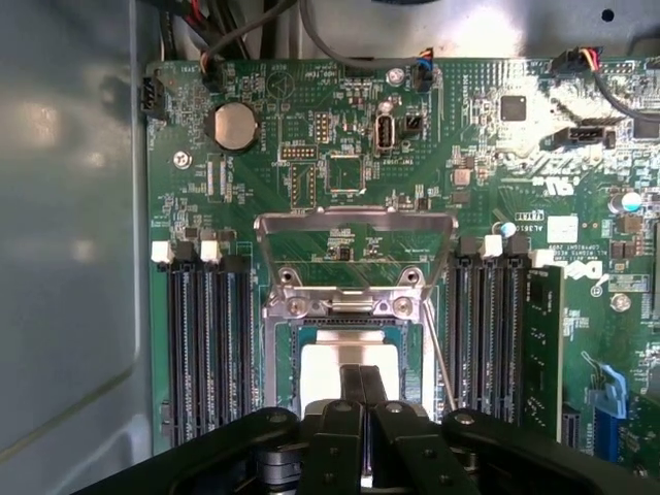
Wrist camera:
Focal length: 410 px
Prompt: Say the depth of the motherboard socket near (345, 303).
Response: roughly 0.177m

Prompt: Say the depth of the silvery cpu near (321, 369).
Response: roughly 0.176m

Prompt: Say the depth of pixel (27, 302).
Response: roughly 0.115m

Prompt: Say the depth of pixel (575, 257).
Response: roughly 0.180m

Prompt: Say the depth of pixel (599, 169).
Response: roughly 0.178m

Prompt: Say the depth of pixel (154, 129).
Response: roughly 0.182m

